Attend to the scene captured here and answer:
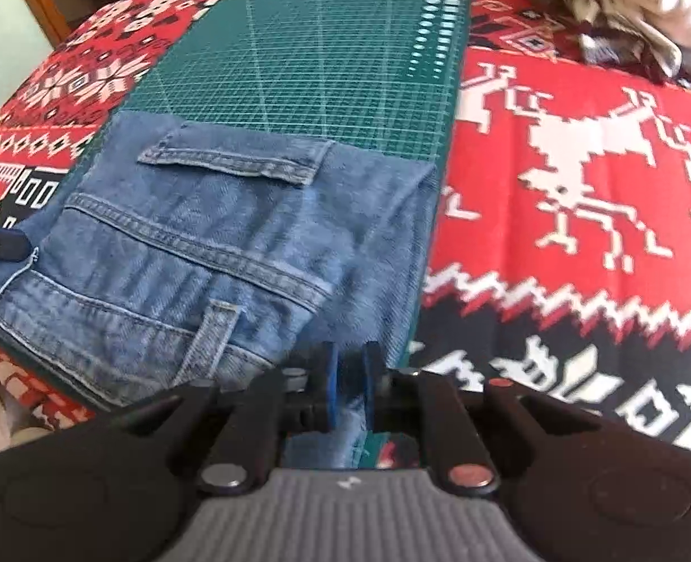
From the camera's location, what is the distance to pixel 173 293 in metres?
0.186

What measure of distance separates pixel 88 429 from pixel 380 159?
183mm

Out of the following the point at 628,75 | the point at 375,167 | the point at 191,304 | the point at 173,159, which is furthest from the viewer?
the point at 628,75

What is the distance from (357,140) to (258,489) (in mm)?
231

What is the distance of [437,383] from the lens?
94mm

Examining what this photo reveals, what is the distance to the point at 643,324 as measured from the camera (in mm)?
167

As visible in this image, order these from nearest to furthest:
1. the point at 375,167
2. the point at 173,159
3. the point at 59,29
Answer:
the point at 375,167 < the point at 173,159 < the point at 59,29

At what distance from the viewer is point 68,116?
356mm

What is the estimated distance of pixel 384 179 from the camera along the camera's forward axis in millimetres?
199

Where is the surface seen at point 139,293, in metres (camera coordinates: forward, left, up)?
(0.188, 0.101, -0.008)

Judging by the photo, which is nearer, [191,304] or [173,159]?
[191,304]

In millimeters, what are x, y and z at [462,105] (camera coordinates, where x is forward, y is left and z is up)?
(256, -78, 116)

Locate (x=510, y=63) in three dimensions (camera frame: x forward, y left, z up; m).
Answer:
(0.273, -0.127, 0.165)

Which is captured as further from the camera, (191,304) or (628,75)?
(628,75)

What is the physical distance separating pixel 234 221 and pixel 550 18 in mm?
342

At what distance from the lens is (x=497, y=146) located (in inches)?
9.21

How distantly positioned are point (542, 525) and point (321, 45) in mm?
364

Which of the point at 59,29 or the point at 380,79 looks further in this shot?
the point at 59,29

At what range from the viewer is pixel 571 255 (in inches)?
7.55

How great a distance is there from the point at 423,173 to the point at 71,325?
20.2 cm

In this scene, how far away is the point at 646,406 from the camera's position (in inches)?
5.86

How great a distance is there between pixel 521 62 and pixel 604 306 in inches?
8.10

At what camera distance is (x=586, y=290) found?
0.596 feet
